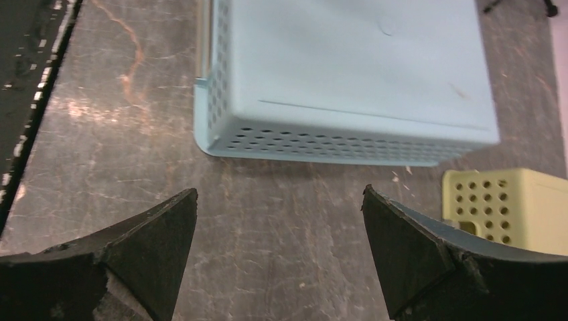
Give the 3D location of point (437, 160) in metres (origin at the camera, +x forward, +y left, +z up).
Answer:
(0.332, -0.178, 0.001)

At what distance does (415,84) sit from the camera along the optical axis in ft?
0.806

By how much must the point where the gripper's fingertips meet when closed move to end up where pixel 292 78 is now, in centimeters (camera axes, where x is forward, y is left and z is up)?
(5.1, -0.8, 7.4)

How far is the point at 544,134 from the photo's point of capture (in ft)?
1.546

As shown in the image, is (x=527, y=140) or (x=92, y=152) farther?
(x=527, y=140)

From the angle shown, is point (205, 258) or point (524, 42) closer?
point (205, 258)

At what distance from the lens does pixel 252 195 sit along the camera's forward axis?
0.259 metres

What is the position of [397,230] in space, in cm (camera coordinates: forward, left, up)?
(10.4, -4.1, -2.5)

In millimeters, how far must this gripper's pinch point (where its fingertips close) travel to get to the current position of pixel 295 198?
128

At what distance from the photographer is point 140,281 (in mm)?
89

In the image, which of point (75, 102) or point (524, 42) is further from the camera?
point (524, 42)

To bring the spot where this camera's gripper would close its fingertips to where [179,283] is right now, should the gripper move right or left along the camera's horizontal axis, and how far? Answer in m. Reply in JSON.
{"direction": "left", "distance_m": 0.042}

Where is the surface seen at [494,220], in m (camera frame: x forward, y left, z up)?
(0.303, -0.224, -0.062)

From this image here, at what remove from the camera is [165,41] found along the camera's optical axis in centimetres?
25.3

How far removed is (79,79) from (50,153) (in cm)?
6.0

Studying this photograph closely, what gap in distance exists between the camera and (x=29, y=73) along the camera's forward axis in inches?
8.22

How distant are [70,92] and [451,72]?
1.056 feet

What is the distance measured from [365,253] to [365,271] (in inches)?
0.67

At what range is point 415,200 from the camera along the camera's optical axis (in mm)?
335

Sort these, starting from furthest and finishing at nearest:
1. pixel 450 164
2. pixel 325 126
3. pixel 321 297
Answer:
pixel 450 164, pixel 321 297, pixel 325 126

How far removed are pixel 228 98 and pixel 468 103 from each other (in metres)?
0.224

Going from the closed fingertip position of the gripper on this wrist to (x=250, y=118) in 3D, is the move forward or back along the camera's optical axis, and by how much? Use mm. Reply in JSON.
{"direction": "forward", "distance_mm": 37}

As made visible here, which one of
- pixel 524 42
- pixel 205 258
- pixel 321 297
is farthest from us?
pixel 524 42

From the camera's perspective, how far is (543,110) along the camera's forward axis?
1.586 ft

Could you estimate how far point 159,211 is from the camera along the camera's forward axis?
10.7 cm

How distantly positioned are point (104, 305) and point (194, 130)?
0.624 ft

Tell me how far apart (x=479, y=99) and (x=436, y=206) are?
135 millimetres
